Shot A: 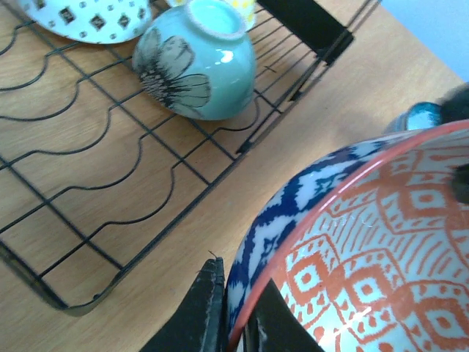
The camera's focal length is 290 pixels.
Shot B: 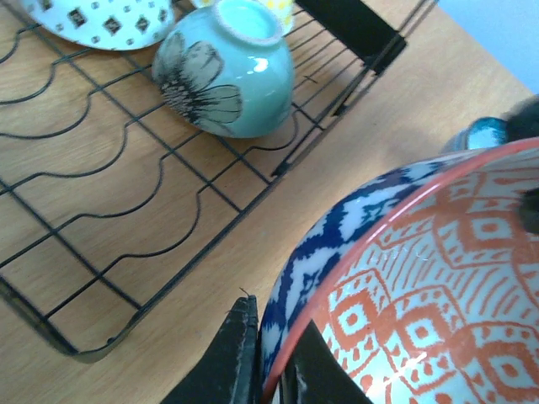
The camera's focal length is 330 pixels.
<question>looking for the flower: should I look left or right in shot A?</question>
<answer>left</answer>
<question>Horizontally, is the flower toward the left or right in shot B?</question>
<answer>left</answer>
